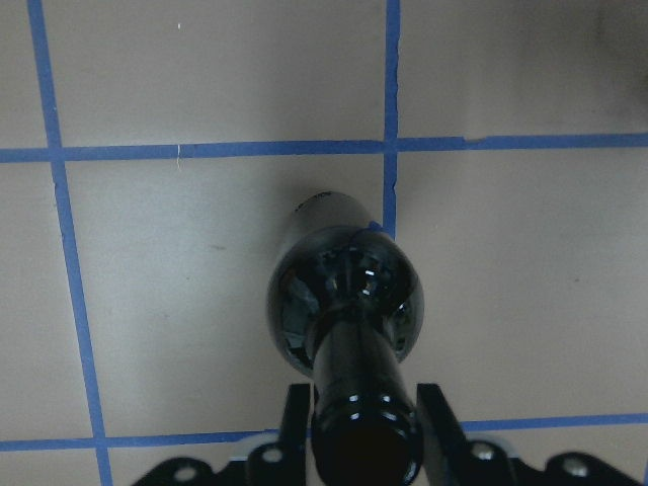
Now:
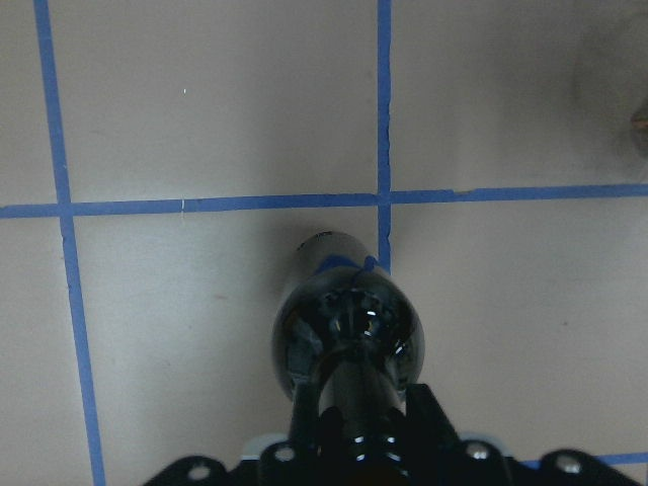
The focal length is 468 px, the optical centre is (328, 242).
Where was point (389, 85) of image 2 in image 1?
[398, 21]
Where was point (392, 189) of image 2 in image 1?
[399, 136]
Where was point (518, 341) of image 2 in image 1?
[527, 298]
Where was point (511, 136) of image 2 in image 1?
[528, 79]
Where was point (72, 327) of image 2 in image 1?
[67, 277]
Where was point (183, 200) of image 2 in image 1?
[179, 146]
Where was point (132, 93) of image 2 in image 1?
[123, 28]
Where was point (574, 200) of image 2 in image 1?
[593, 150]
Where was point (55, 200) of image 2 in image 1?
[45, 145]
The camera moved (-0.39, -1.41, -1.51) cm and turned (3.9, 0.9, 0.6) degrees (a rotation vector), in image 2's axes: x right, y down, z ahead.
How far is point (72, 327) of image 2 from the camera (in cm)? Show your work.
Match in image 1: (67, 277)
Lens distortion: small
Without the rotation = (67, 277) rotated by (-3.9, -0.9, -0.6) degrees = (56, 313)
Shift in x = 56 - 72 = -16 px
Pixels from centre = 56 - 328 = -272 px
Depth = (focal length * move right - pixels from centre * move ahead) / shift = (468 * (-0.39) - (-272) * (-1.51)) / (-16) = (-182.52 - 410.72) / (-16) = -593.24 / (-16) = 37.1 cm
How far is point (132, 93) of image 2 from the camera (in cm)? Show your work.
Match in image 1: (123, 28)
Lens distortion: small
Without the rotation = (123, 28) rotated by (-3.9, -0.9, -0.6) degrees = (118, 66)
Shift in y = 66 - 93 = -27 px
Pixels from centre = 66 - 242 = -176 px
Depth = (focal length * move down - pixels from centre * move ahead) / shift = (468 * (-1.41) - (-176) * (-1.51)) / (-27) = (-659.88 - 265.76) / (-27) = -925.64 / (-27) = 34.3 cm
